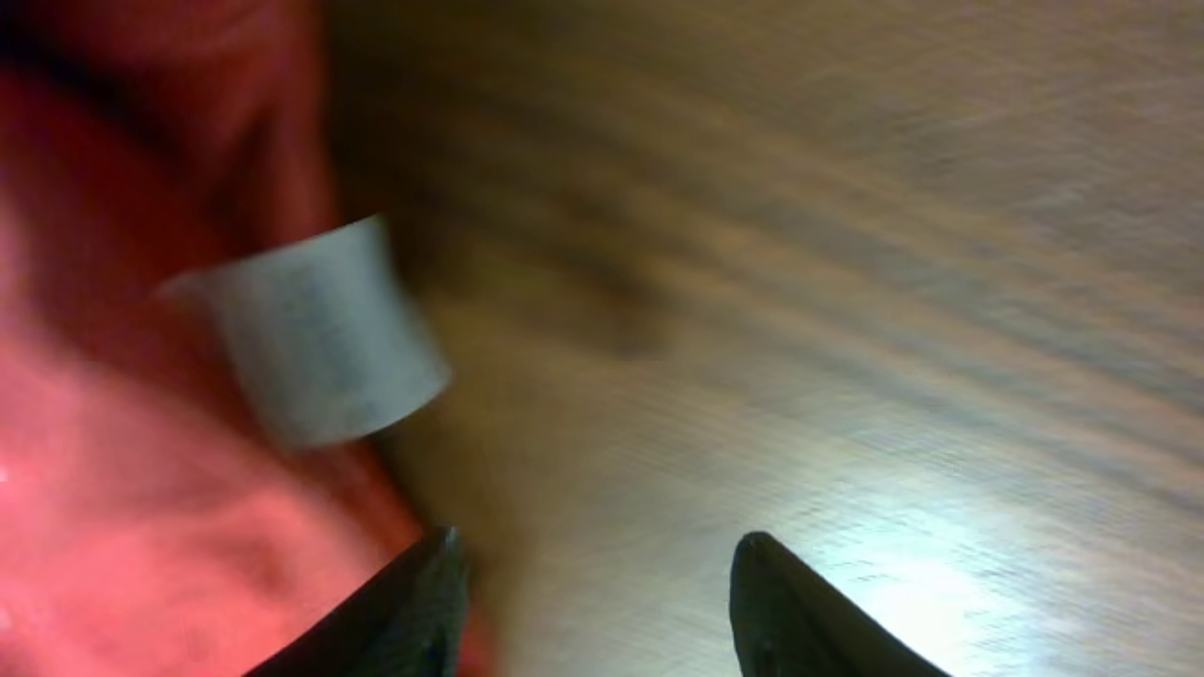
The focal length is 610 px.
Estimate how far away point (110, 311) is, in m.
0.110
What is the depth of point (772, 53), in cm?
11.3
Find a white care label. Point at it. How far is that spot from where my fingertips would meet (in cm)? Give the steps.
Where the fingertips would meet: at (595, 560), depth ≈ 9.5 cm
White care label: at (341, 367), depth ≈ 12.7 cm
Ahead = object depth − fingertip depth = 12.7 − 9.5 = 3.2 cm
Right of the fingertips ≈ -5.3 cm
Down from the fingertips ≈ -2.8 cm
Distance = √(ahead² + right² + down²) = √(3.2² + (-5.3)² + (-2.8)²) = 6.8 cm
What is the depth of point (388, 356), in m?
0.131
